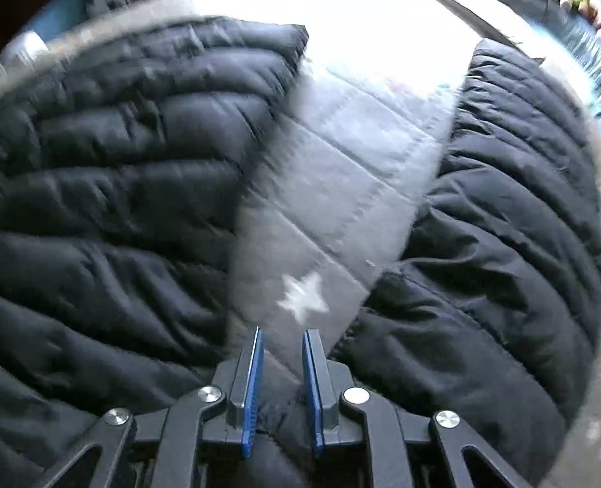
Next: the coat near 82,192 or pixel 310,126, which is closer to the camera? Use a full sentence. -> In this photo, of the coat near 82,192 and pixel 310,126, the one closer to the camera is the coat near 82,192.
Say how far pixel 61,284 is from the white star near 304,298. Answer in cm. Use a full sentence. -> Measured in 3D, the distance from pixel 61,284 to the white star near 304,298 is 11.6 cm.
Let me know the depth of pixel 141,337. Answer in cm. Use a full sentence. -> The range from the camera to pixel 141,337 is 10.8 cm.
